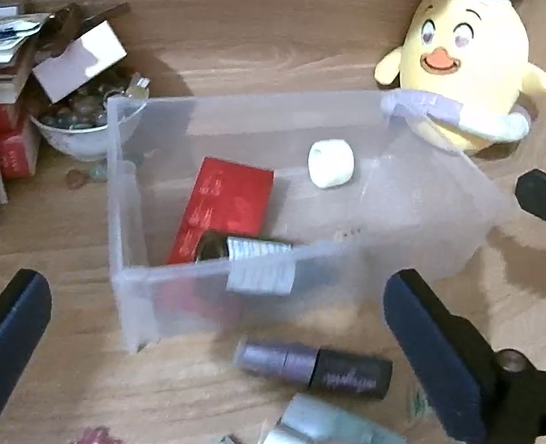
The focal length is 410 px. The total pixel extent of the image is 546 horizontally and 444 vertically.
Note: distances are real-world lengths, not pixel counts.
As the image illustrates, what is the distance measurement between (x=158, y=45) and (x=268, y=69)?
125 mm

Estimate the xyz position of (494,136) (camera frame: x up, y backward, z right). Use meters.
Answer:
(0.072, -0.348, 0.215)

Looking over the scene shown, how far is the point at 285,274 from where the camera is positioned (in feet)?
0.71

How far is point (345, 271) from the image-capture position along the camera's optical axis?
0.24m

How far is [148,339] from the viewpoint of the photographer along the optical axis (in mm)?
231

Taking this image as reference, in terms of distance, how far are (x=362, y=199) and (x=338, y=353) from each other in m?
0.17

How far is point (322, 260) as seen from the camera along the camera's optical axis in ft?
0.72

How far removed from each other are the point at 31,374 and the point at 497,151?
524mm

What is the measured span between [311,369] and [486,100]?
0.988 feet

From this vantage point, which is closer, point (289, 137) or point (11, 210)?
point (11, 210)

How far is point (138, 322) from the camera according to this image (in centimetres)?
20.9

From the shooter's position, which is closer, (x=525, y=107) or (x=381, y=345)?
(x=381, y=345)

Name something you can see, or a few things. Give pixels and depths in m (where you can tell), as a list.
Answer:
- red packet (222, 204): 0.294 m
- white roll (330, 164): 0.336 m
- clear plastic bin (145, 308)
- purple-and-black tube (312, 368): 0.219 m
- white label (252, 261): 0.199 m

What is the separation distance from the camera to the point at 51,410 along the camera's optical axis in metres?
0.19

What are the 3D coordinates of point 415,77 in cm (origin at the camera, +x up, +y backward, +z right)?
(14.6, -39.9, 15.5)

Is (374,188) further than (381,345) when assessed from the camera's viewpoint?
Yes

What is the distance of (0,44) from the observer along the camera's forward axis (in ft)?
0.67

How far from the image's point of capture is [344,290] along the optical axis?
10.19 inches
